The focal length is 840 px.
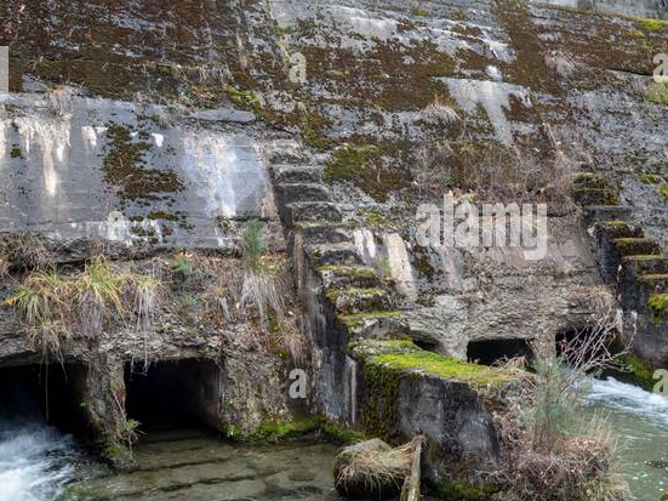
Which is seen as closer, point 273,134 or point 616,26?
point 273,134

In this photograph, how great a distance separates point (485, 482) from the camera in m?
6.29

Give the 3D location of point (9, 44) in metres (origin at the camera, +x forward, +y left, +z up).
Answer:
(9.81, 3.36, 2.17)

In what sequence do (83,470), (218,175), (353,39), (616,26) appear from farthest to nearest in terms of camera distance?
(616,26), (353,39), (218,175), (83,470)

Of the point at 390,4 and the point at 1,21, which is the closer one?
the point at 1,21

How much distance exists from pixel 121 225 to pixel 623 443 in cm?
543

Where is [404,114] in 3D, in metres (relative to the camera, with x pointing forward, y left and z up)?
(11.37, -0.98, 1.81)

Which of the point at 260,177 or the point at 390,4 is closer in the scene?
the point at 260,177

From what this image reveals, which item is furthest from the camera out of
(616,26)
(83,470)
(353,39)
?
(616,26)

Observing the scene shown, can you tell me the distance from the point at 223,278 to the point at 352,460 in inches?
108

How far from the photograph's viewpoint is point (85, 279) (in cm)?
811

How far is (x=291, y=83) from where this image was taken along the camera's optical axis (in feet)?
36.4

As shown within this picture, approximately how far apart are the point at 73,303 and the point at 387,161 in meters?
4.37

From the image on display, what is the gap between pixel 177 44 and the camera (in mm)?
10776

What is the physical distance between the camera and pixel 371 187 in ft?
34.3

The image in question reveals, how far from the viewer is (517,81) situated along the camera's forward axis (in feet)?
41.3

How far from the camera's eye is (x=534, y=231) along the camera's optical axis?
428 inches

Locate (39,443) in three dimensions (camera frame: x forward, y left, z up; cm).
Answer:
(896, 286, -193)

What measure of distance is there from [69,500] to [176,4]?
257 inches

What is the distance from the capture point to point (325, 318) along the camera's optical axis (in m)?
8.43

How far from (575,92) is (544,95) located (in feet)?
2.06

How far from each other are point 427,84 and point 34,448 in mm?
6726

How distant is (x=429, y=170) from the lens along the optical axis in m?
10.9
